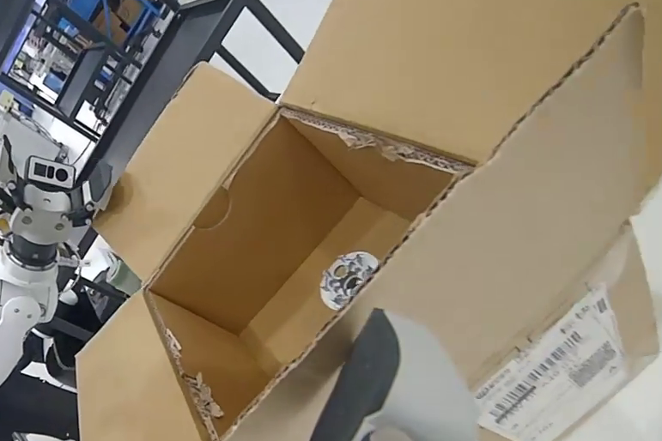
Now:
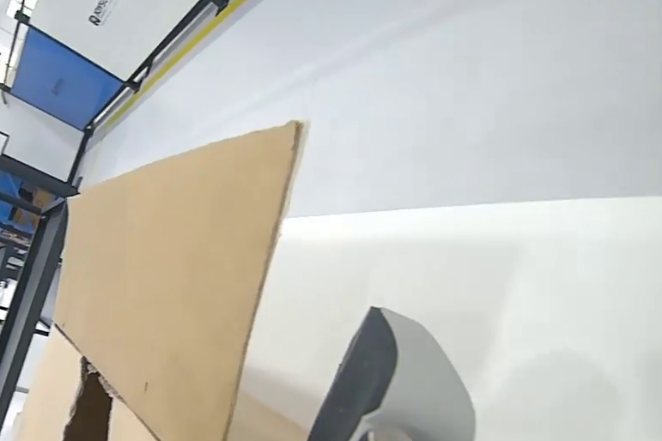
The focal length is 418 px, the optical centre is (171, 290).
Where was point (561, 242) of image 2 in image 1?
out of view
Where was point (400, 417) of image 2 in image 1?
on the gripper
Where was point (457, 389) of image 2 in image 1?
on the gripper
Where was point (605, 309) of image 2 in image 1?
out of view
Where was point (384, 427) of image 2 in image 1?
on the gripper
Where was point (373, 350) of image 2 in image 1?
on the gripper
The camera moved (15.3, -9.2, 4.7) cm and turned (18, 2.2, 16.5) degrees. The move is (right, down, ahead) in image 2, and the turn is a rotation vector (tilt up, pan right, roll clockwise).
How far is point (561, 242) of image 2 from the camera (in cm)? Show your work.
Match in image 1: out of view, so can't triangulate
Estimated depth ~ 19.3 cm
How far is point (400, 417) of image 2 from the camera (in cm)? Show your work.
Match in image 1: it moves with the camera, so can't triangulate
Estimated depth ~ 7.6 cm
